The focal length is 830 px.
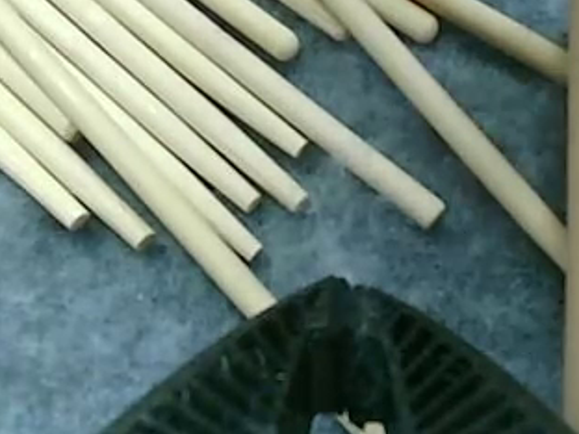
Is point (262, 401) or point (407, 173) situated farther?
point (407, 173)

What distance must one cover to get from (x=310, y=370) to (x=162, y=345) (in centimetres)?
4.6

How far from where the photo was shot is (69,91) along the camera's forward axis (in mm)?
156

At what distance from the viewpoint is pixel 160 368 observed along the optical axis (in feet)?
0.500

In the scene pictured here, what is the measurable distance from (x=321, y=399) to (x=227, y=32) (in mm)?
74

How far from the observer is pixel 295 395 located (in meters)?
0.108

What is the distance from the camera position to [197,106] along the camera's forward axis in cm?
15.4

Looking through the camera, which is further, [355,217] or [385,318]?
[355,217]

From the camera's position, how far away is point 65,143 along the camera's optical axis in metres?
0.158

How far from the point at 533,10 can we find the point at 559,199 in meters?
0.036

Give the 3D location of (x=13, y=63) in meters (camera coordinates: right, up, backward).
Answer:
(-0.050, 0.028, -0.161)

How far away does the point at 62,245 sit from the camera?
159 millimetres

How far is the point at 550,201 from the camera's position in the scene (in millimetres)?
142

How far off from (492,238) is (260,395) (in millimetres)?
57

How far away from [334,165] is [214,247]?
0.083 feet

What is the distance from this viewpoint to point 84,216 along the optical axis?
0.154m

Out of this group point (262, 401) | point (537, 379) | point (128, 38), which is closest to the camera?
point (262, 401)

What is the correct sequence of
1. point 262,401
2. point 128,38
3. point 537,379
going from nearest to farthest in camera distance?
point 262,401, point 537,379, point 128,38

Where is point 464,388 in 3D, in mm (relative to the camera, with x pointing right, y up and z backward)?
(21, -21, -101)

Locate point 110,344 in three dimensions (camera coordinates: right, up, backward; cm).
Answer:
(-3.1, -2.2, -15.5)

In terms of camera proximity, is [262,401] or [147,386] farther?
[147,386]

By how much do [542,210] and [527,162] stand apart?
0.011 meters

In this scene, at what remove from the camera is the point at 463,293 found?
0.468 feet
